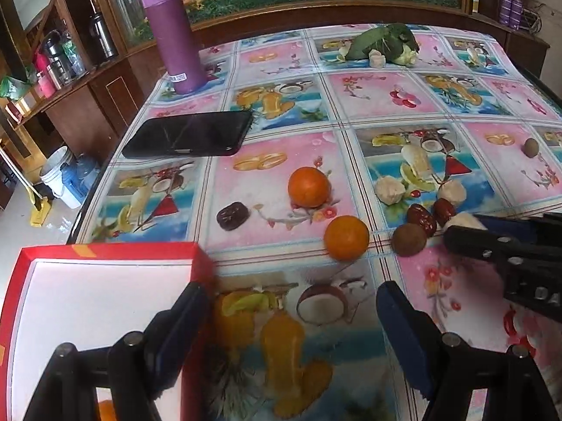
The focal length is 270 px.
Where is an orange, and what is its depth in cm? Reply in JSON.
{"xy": [346, 236], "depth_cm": 17.2}
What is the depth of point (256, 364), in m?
0.150
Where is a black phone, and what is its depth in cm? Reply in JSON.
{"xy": [219, 133], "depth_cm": 28.8}
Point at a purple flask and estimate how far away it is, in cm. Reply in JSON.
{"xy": [183, 47], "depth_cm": 34.3}
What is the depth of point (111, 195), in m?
0.262
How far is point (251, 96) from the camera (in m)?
0.351
